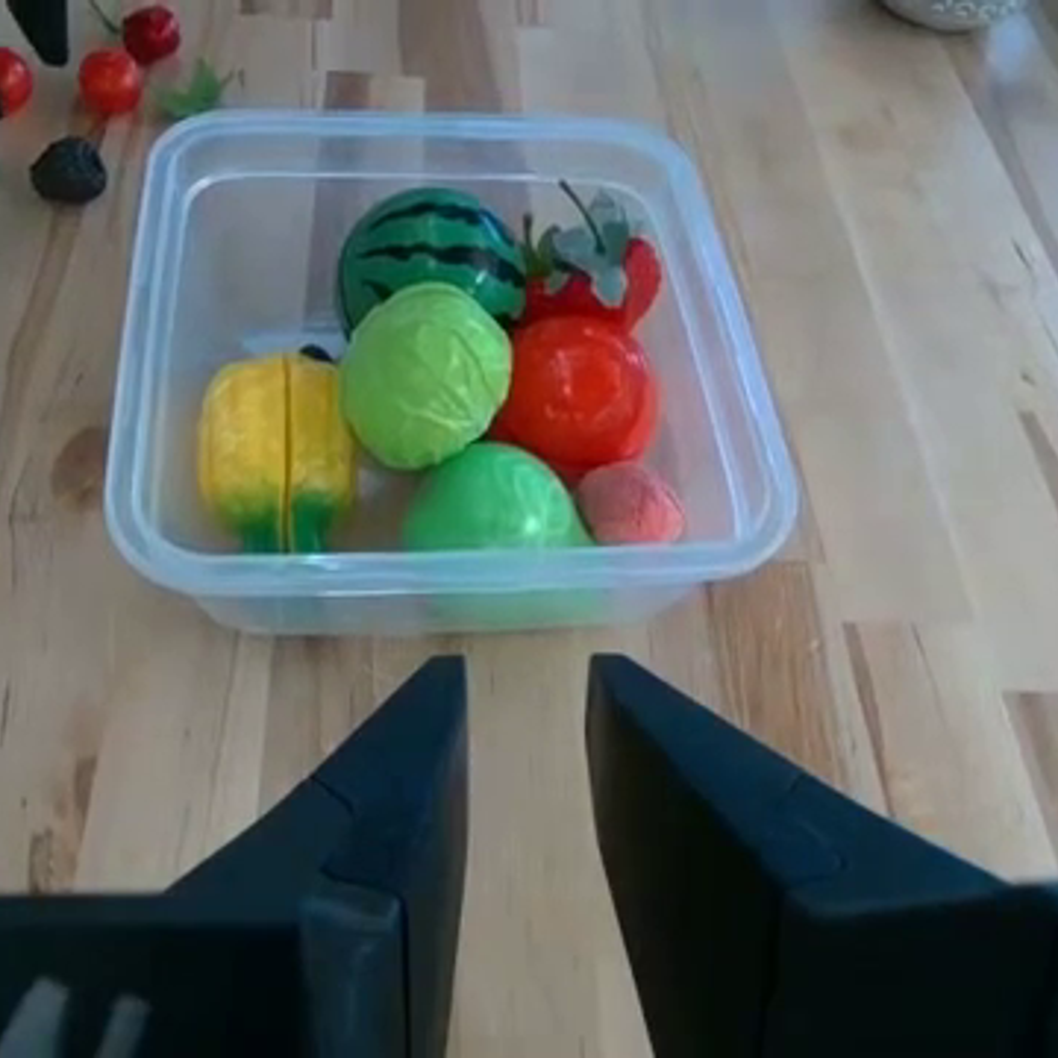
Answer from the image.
**Question:** Measured horizontally, which is nearer the right border of the photo: the strawberry seen at (595, 277) or the yellow pepper seen at (274, 436)?
**Answer:** The strawberry

**Question:** If a person looks straight into the lens, is the striped melon on their right side relative to the strawberry seen at (595, 277)?
**Answer:** Yes

**Question:** After a 90-degree clockwise rotation of the image, is the green fruit seen at (492, 504) positioned below or above the yellow pepper seen at (274, 436)?
**Answer:** Below

